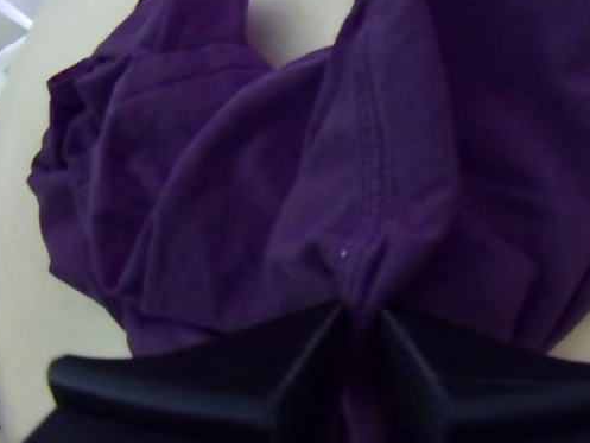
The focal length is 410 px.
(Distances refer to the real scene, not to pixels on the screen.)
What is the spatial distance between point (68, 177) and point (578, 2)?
0.28 metres

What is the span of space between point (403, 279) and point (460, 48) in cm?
7.8

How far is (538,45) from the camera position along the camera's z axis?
0.347 ft

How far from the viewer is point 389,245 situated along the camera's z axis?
95 millimetres

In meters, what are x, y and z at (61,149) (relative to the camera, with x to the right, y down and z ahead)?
(-0.161, -0.046, 0.242)

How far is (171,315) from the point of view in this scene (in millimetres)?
161

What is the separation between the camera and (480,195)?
11.5cm

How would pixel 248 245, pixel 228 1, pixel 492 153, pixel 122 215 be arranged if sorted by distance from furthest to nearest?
pixel 228 1, pixel 122 215, pixel 248 245, pixel 492 153

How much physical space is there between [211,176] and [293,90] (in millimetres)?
45

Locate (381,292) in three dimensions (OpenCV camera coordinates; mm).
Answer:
(20, 17, 93)

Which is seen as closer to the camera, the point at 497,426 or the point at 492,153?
the point at 497,426

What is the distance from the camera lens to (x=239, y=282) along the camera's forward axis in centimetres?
15.1

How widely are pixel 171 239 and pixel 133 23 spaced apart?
149 mm

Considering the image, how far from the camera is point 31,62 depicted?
1.625ft

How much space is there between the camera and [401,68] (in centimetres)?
9.9

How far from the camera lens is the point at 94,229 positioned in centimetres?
17.3

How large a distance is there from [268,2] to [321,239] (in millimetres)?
197

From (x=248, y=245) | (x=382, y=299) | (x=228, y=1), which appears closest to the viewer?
(x=382, y=299)

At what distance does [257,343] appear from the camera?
6.5 centimetres

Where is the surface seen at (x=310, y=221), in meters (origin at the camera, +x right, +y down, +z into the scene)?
(0.004, 0.000, 0.113)

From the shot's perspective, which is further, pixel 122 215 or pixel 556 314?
pixel 122 215

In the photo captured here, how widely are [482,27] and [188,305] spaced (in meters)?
0.15

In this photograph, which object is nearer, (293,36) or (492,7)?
(492,7)
